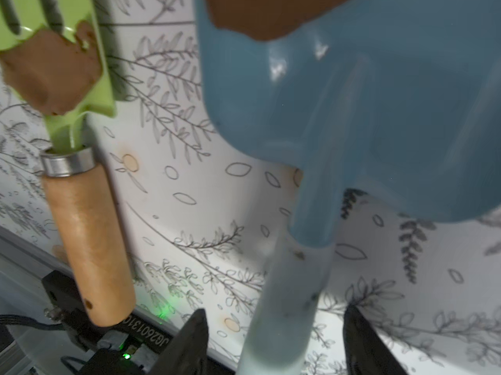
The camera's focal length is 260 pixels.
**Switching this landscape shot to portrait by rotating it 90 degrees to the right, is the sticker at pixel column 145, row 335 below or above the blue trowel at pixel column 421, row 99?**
Above

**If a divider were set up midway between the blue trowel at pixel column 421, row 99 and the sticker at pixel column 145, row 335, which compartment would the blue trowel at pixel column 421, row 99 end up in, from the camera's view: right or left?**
Right

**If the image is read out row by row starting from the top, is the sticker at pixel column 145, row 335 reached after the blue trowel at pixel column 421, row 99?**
Yes

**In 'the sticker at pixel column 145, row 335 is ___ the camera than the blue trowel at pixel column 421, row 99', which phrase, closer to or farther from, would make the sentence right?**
Farther from

